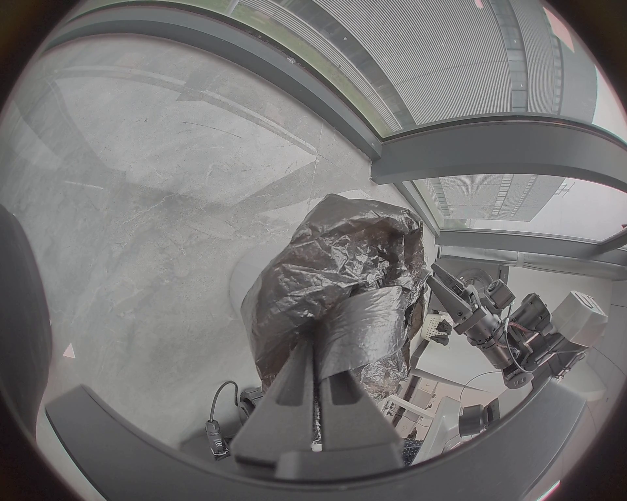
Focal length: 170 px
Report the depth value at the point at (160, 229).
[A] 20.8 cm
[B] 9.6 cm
[A]
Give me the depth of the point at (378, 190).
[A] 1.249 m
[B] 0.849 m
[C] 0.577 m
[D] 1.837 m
[C]
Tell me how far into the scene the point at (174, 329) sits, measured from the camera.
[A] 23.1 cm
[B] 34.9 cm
[A]
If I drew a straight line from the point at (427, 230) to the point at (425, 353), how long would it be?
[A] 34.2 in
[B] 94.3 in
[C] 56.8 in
[C]
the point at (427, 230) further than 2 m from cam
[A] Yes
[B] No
[B]
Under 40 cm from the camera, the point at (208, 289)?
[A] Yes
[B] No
[A]
